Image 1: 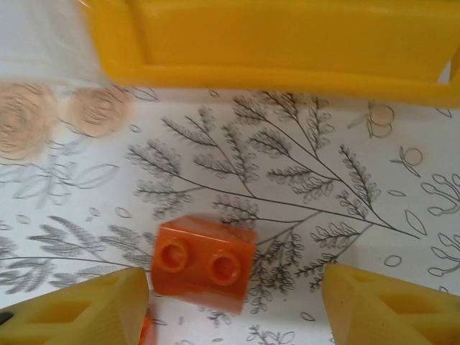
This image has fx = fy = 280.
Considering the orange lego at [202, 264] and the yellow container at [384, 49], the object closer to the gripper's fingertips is the orange lego.
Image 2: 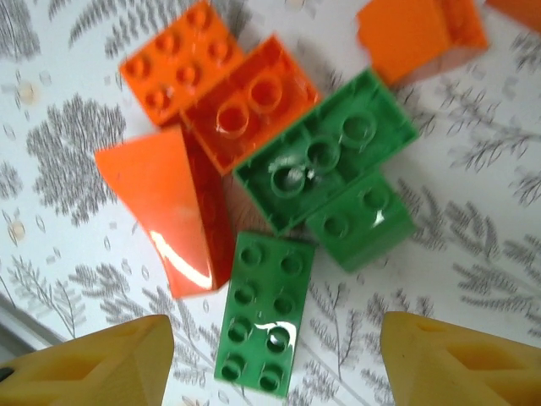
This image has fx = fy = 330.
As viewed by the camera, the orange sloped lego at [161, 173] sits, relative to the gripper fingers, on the left.
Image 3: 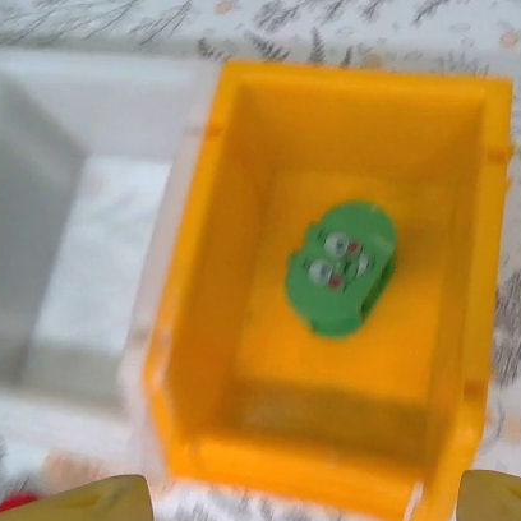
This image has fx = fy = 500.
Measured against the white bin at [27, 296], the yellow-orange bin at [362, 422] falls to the right in the image.
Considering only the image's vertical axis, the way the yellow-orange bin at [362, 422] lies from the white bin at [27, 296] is down.
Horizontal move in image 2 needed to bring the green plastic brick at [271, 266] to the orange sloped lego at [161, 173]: left.
